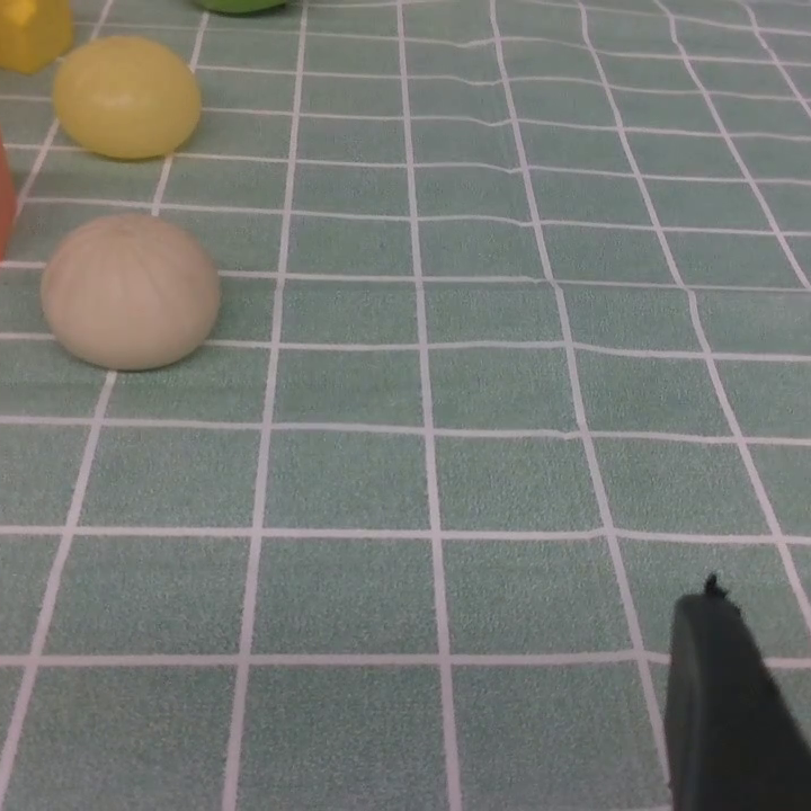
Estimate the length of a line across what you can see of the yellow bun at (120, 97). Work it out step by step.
Physical span ≈ 5.5 cm
Edge pixels: (53, 97), (199, 97)
Span in the image = 199 - 53 = 146 px
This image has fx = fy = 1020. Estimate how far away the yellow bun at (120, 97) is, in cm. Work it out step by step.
Depth = focal length × physical span / span in the image = 1020 × 5.5 / 146 = 38.4 cm
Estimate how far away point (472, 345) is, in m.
0.34
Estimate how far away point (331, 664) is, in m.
0.24
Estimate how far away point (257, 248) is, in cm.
37.1
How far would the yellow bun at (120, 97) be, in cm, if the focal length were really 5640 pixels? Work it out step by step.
Depth = focal length × physical span / span in the image = 5640 × 5.5 / 146 = 212.5 cm
